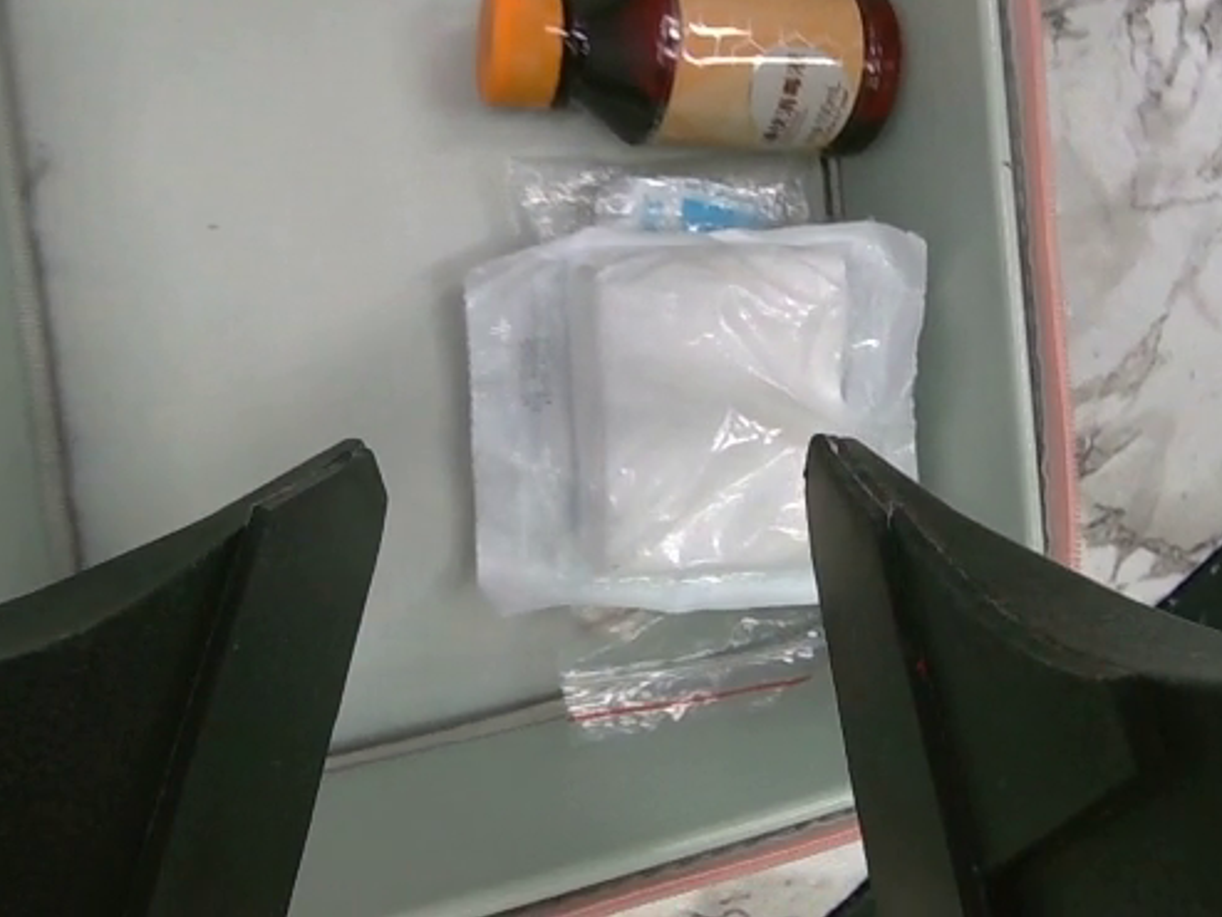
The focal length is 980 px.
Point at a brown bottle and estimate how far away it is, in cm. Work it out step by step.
Position in the image: (705, 58)
Opposite edges: (479, 45), (900, 65)
Apparent span = √((900 - 479)² + (65 - 45)²) = 421 px
True span ≈ 10.1 cm
Depth = focal length × true span / apparent span = 980 × 10.1 / 421 = 23.5 cm
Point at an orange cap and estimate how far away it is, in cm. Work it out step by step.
Position in the image: (521, 13)
Opposite edges: (479, 44), (561, 44)
Apparent span = 561 - 479 = 82 px
True span ≈ 1.9 cm
Depth = focal length × true span / apparent span = 980 × 1.9 / 82 = 22.7 cm
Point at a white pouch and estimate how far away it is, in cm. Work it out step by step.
Position in the image: (660, 375)
Opposite edges: (474, 423), (912, 414)
Apparent span = √((912 - 474)² + (423 - 414)²) = 438 px
True span ≈ 10.7 cm
Depth = focal length × true span / apparent span = 980 × 10.7 / 438 = 23.9 cm
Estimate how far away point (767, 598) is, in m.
0.230
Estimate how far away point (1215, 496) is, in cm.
33.8
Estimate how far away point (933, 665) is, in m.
0.089
